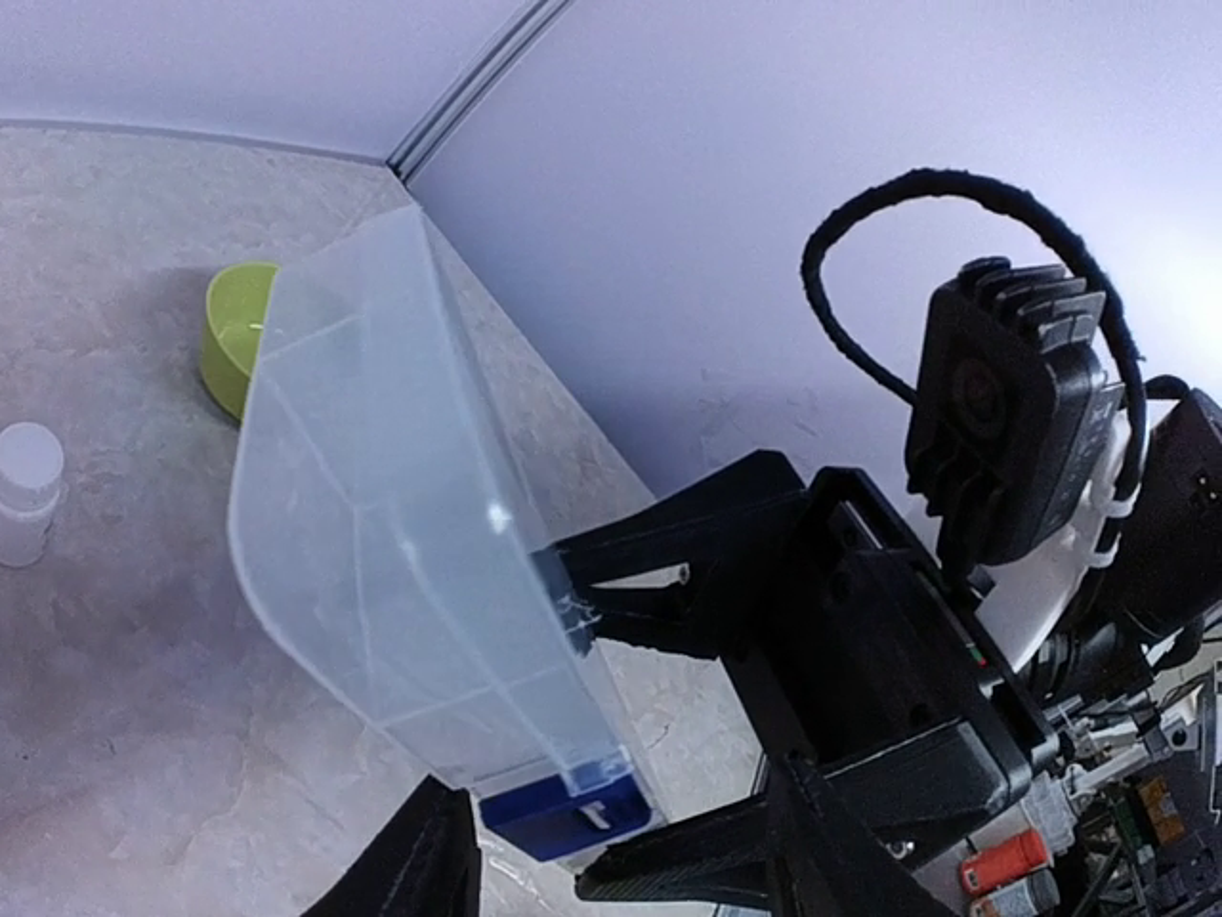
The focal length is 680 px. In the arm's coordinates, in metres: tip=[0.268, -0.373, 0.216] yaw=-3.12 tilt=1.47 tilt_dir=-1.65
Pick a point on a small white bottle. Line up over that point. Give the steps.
Small white bottle: pixel (31, 453)
Going straight down, the gripper lands at: (621, 793)
Offset right in the picture: about -0.149 m
Offset up in the picture: about 0.101 m
Picture right, in the arm's axes = (cos(yaw), sin(yaw)) = (cos(-3.12), sin(-3.12)) = (-1.000, -0.022)
Picture up, in the arm's axes = (-sin(yaw), cos(yaw)) = (0.022, -1.000)
Move = offset right * picture right + offset up * picture up = -0.149 * (-1.000, -0.022) + 0.101 * (0.022, -1.000) = (0.151, -0.098) m
New position = tip + move = (0.268, -0.373) + (0.151, -0.098) = (0.419, -0.471) m
Length of the move = sqrt(0.151^2 + (-0.098)^2) = 0.180 m
Lined up before moving (within 0.02 m)? 0.180 >= 0.02, so no
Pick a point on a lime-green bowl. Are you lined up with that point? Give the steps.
Lime-green bowl: pixel (239, 291)
Going straight down, the gripper lands at: (621, 793)
Offset right in the picture: about -0.146 m
Offset up in the picture: about 0.291 m
Picture right, in the arm's axes = (cos(yaw), sin(yaw)) = (cos(-3.12), sin(-3.12)) = (-1.000, -0.022)
Picture up, in the arm's axes = (-sin(yaw), cos(yaw)) = (0.022, -1.000)
Move = offset right * picture right + offset up * picture up = -0.146 * (-1.000, -0.022) + 0.291 * (0.022, -1.000) = (0.152, -0.288) m
New position = tip + move = (0.268, -0.373) + (0.152, -0.288) = (0.420, -0.661) m
Length of the move = sqrt(0.152^2 + (-0.288)^2) = 0.326 m
Lined up (within 0.02 m)? 0.326 >= 0.02, so no
